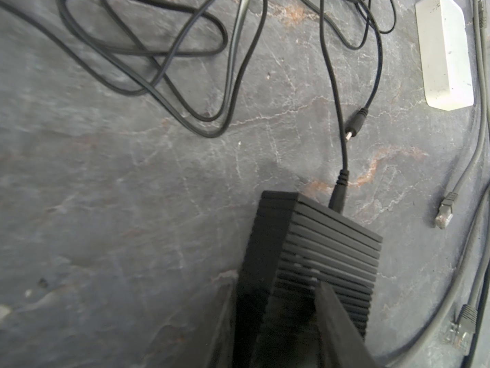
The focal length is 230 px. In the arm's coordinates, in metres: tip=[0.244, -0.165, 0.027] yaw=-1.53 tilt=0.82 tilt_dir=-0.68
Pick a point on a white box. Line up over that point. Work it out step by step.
White box: at (440, 17)
Spot straight below the gripper: (267, 301)
Error right in the picture ~ 0.198 m
Error up in the picture ~ 0.201 m
Picture right, in the arm's axes = (cos(yaw), sin(yaw)) = (cos(-1.53), sin(-1.53)) = (0.041, -0.999)
Picture up, in the arm's axes = (-sin(yaw), cos(yaw)) = (0.999, 0.041)
Move = error right * picture right + error up * picture up = 0.198 * (0.041, -0.999) + 0.201 * (0.999, 0.041) = (0.209, -0.190) m
Goal = tip + move = (0.244, -0.165) + (0.209, -0.190) = (0.453, -0.355) m
Distance to move = sqrt(0.209**2 + (-0.190)**2) = 0.282 m
Lined up to begin with (within 0.02 m)? 0.282 >= 0.02, so no
